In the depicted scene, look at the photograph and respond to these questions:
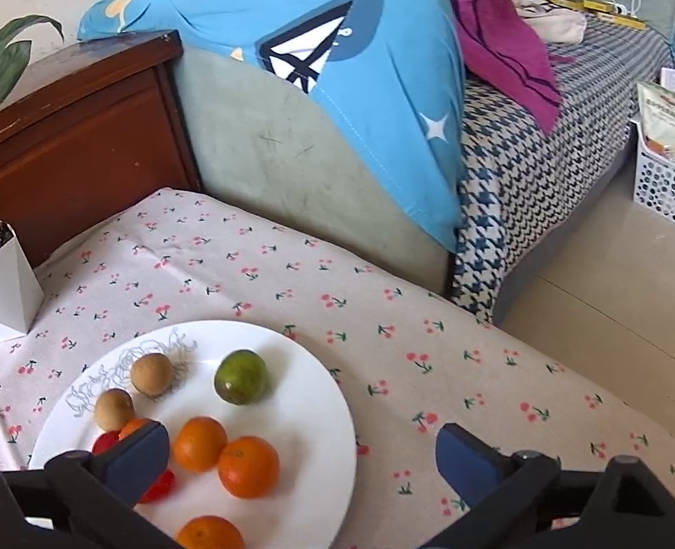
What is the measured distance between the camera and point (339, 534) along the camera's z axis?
0.657 ft

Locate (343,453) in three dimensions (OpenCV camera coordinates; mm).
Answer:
(4, 91, 220)

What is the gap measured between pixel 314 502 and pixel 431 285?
0.244m

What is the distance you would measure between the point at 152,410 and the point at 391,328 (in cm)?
16.5

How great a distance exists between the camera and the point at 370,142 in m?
0.324

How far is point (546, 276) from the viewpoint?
2.609ft

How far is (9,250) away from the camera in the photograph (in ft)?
1.019

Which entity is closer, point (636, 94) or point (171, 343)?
point (171, 343)

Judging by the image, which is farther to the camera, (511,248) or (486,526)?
(511,248)

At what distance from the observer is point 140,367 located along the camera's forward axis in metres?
0.258

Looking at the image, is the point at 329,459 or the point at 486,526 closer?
the point at 486,526

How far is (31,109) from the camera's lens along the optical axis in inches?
13.22

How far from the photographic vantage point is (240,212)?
43.1cm

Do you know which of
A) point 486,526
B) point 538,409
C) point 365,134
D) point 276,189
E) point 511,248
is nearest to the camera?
point 486,526

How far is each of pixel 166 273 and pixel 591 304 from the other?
0.717 m

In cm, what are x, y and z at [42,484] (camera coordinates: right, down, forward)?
(-5.7, 3.9, 6.7)

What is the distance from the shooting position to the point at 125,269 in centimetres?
39.3

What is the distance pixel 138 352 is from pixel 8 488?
0.791 ft

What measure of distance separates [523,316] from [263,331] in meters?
0.570

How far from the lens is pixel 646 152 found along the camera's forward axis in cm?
85.8

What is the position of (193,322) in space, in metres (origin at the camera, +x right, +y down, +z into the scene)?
(-0.099, 0.032, 0.301)

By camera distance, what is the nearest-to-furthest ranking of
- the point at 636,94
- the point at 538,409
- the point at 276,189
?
the point at 538,409 → the point at 276,189 → the point at 636,94

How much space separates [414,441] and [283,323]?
123 mm
